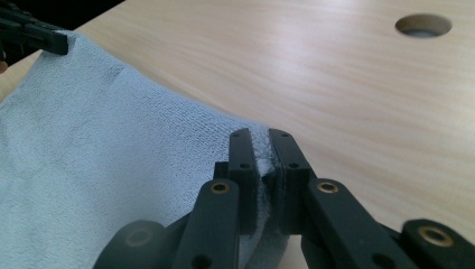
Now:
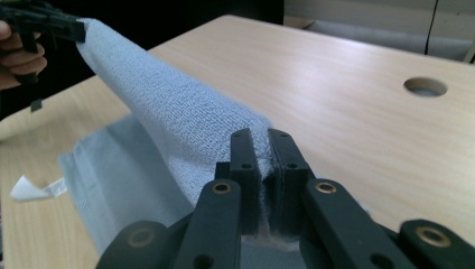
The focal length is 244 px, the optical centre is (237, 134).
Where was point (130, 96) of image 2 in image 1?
moved
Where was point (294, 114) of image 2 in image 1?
[259, 80]
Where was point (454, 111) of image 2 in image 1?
[463, 53]
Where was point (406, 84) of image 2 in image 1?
[398, 25]
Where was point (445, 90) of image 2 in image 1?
[448, 27]
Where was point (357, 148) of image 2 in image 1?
[340, 116]
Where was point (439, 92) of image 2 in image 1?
[440, 31]
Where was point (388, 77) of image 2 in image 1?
[375, 20]
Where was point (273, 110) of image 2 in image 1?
[234, 77]
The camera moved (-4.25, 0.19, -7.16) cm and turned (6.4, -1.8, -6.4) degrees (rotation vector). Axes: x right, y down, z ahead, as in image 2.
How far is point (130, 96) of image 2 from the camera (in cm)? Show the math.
In image 1: it moved, so can't triangulate
Depth by eye ≈ 18.6 cm
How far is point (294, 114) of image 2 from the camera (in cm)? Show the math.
In image 1: (259, 80)
Lens distortion: small
Corrected for the turn = (259, 80) rotated by (-6.4, 1.8, 6.4) degrees = (271, 111)
Parallax in x = 271 − 294 = -23 px
Pixels from centre = 271 − 237 = 34 px
Depth = (focal length × move right − pixels from centre × move ahead) / parallax = (244 × (-4.25) − 34 × (-7.16)) / (-23) = (-1037 − (-243.44)) / (-23) = -793.56 / (-23) = 34.5 cm
